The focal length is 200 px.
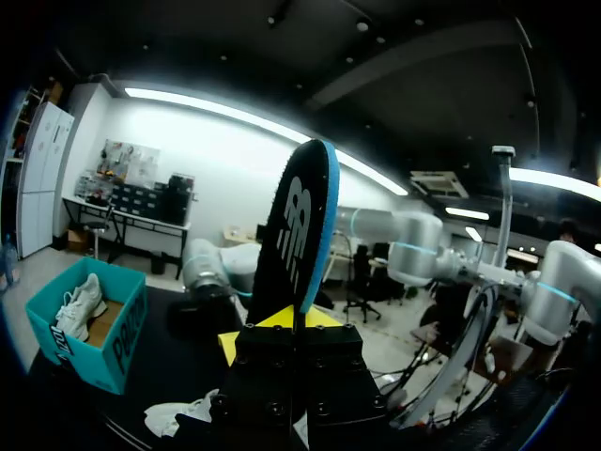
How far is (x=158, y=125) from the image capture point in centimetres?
214.9

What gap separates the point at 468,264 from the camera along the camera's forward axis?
54.8 centimetres

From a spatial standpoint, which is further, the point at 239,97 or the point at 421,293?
the point at 421,293

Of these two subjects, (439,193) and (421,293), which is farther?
(421,293)

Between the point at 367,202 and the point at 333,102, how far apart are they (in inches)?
87.45

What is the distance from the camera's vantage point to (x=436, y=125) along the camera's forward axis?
90.73 inches

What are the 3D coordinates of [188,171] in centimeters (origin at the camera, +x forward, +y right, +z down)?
(250.0, -166.9, -87.4)

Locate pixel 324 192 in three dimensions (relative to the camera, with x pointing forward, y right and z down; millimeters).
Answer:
(104, 12, -20)

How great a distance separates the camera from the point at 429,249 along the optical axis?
399mm

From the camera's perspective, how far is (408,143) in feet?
10.599

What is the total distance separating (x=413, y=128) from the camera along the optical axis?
2.694 meters

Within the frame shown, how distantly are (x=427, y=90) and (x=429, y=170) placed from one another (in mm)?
1850

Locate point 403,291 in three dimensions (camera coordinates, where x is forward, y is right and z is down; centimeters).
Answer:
(402.4, 236.9, 141.8)

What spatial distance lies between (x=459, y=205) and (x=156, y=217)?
6086mm

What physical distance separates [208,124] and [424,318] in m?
4.181

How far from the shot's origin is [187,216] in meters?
2.369

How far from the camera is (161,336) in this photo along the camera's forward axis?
445mm

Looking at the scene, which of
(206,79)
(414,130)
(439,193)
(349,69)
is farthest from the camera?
(439,193)

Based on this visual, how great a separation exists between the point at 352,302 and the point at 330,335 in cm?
335.6

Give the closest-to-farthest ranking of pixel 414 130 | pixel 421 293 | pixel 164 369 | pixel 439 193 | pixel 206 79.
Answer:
pixel 164 369 < pixel 206 79 < pixel 414 130 < pixel 439 193 < pixel 421 293

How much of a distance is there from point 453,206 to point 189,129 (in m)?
5.864

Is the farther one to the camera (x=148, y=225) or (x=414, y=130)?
(x=414, y=130)

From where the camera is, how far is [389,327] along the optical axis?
2.567 metres
